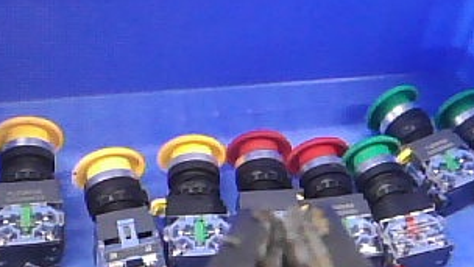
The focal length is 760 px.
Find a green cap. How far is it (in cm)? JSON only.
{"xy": [406, 94], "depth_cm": 47.1}
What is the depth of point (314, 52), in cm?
50.3
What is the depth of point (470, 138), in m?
0.460
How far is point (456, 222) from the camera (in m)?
0.446
